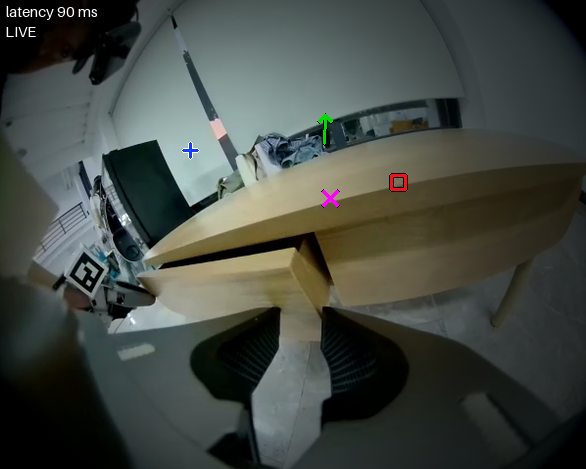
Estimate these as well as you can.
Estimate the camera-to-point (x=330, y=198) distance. Roughly 7.5 cm from the viewpoint.
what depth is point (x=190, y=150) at It's 106.7 cm away.
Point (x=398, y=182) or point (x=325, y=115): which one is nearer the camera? That would be point (x=398, y=182).
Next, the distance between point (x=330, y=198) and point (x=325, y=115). 99.7 cm
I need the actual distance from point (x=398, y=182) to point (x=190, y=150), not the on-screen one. They're about 156.5 cm apart.
